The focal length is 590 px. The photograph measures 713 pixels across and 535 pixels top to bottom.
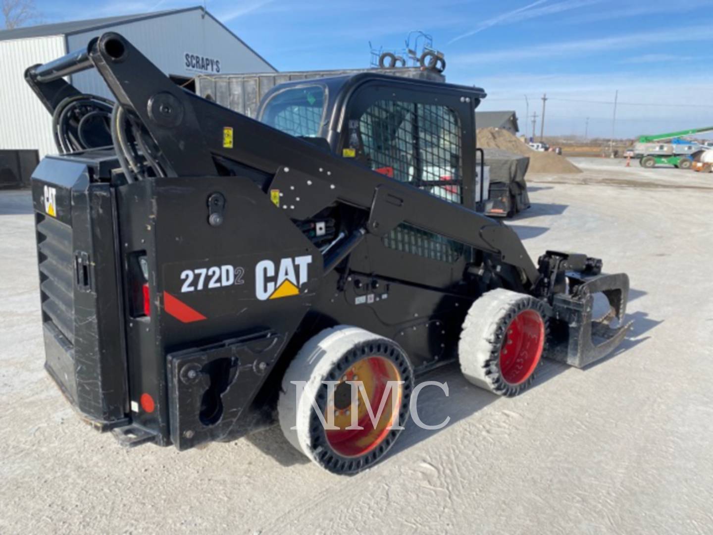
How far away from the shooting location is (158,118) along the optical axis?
8.19ft

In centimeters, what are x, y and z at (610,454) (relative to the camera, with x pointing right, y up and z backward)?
(150, -111, -351)

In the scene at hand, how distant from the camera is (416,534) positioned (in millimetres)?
2779

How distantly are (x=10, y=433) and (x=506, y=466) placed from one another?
2992mm

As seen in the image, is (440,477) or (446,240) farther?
(446,240)

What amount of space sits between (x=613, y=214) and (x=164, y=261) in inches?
583

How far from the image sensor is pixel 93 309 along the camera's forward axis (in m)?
2.68

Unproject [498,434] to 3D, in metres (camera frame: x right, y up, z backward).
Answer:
(0.89, -1.05, -3.73)

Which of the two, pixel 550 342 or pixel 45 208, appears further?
pixel 550 342

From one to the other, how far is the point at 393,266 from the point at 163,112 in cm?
179

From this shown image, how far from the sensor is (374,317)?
376 cm

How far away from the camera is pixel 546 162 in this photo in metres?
33.6

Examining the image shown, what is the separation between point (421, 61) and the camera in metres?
6.59

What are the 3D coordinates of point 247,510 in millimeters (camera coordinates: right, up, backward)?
(-536, -1199, -2930)

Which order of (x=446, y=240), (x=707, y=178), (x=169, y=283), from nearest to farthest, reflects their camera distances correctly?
(x=169, y=283)
(x=446, y=240)
(x=707, y=178)

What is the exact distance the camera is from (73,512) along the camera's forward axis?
2891 mm

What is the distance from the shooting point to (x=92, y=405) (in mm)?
2795

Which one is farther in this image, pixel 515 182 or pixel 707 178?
pixel 707 178

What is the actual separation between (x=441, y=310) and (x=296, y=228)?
1607 mm

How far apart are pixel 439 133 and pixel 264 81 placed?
31.7 feet

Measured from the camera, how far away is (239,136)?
2771 mm

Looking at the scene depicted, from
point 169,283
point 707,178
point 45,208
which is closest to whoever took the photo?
point 169,283

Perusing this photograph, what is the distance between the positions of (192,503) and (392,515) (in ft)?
3.28
